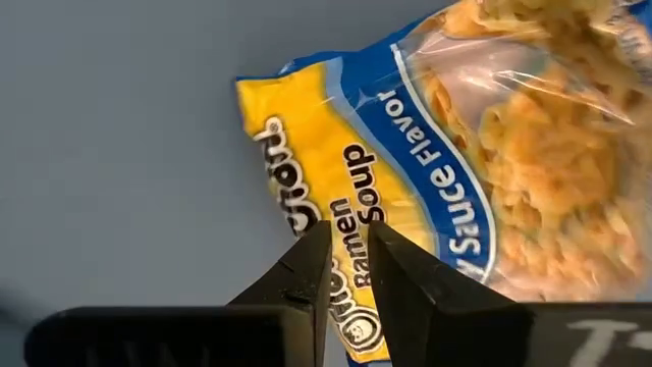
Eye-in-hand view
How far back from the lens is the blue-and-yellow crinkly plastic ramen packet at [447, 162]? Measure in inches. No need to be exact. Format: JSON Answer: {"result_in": 4}
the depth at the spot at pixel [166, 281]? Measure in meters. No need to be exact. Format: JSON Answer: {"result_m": 0.16}
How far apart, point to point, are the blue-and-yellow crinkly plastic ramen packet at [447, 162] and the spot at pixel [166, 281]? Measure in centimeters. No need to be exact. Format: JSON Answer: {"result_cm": 14}
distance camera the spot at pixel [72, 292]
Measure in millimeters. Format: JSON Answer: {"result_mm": 168}
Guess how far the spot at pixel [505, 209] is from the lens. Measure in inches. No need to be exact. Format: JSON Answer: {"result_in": 5}
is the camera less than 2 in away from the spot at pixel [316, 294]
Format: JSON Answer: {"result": false}
